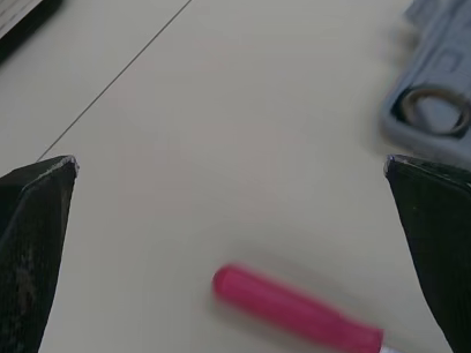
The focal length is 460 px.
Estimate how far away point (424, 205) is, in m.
0.088
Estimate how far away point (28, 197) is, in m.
0.074
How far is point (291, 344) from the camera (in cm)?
23.0
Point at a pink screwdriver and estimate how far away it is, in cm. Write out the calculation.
Location: (267, 299)
Opposite edges: (339, 350), (353, 320)
Apparent size = sqrt((353 - 339)^2 + (350 - 320)^2) = 33 px
True size ≈ 1.6 cm
Distance = focal length * true size / apparent size = 460 * 1.6 / 33 = 22.3 cm
